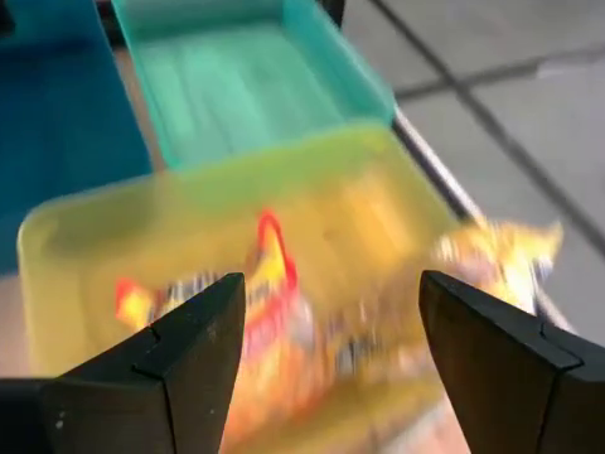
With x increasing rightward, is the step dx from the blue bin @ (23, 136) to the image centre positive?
yes

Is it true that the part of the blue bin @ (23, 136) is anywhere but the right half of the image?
yes

